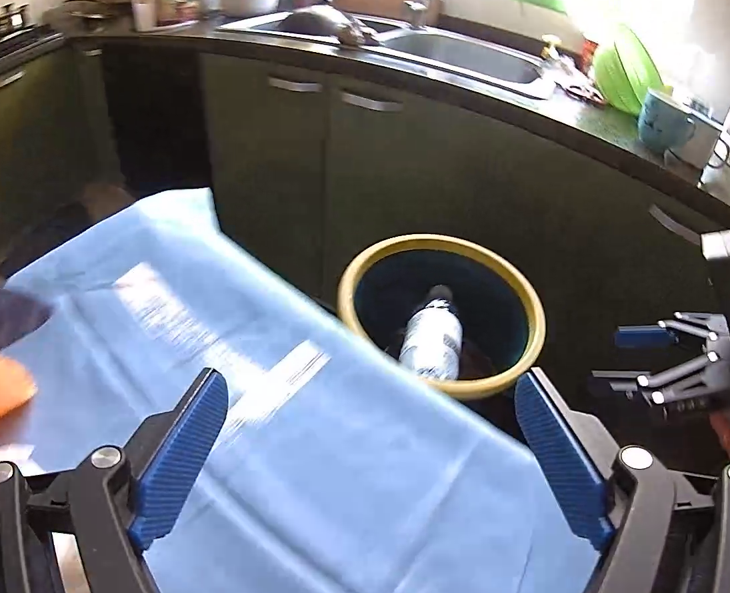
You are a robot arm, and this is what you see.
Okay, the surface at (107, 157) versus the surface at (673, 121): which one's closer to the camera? surface at (673, 121)
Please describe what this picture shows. The picture shows a kitchen with dark cabinets and a metal sink, where gripper fingers with blue pads are positioned above a light blue covering beside a yellow-rimmed container holding a bottle.
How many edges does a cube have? A cube has twelve edges.
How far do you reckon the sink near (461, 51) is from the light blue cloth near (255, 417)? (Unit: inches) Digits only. 39.6
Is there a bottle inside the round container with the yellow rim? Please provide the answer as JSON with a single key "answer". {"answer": "yes"}
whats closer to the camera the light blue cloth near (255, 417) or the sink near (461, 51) light blue cloth
